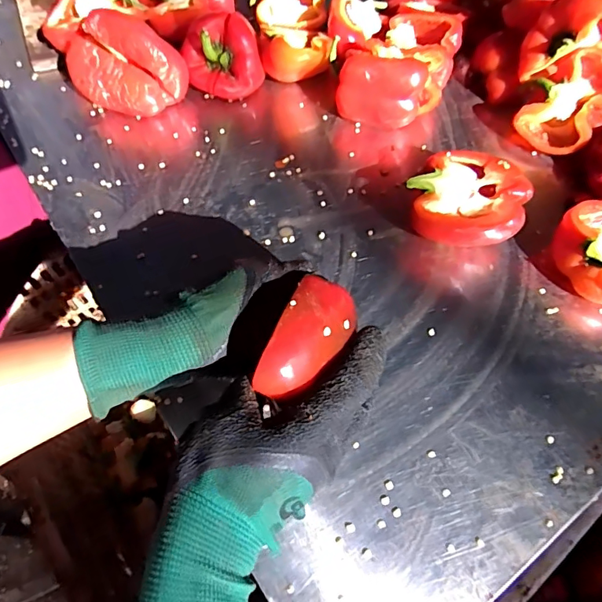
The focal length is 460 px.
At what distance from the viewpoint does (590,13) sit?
433 millimetres

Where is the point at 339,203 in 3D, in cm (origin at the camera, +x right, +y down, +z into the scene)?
(3.8, -9.7, 45.6)

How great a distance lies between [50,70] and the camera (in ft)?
1.778

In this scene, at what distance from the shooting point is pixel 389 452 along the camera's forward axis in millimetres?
337

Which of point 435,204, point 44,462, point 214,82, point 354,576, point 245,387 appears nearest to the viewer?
point 245,387

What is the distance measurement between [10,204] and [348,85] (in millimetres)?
369

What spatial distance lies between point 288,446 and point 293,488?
2.1 centimetres

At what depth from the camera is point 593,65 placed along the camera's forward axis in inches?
18.32

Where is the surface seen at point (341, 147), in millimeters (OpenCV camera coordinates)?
(44, -164, 491)

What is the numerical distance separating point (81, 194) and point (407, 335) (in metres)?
0.341

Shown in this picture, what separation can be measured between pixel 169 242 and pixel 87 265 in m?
0.074

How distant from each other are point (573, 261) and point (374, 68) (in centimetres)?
26.4

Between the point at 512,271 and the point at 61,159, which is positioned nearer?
the point at 512,271

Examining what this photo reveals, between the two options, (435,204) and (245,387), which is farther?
(435,204)

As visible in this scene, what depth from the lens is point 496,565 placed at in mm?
304

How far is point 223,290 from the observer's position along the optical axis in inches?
11.30

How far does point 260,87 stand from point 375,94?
14.6 centimetres

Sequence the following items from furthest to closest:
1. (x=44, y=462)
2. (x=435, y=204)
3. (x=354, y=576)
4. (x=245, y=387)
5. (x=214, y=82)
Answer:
(x=214, y=82) → (x=44, y=462) → (x=435, y=204) → (x=354, y=576) → (x=245, y=387)

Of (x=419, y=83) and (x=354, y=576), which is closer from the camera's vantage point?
(x=354, y=576)

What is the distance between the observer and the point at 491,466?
333 millimetres

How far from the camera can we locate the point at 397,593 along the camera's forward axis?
295 millimetres

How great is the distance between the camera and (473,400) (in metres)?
0.356

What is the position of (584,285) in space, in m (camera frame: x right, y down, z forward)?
(0.240, -0.013, 0.387)
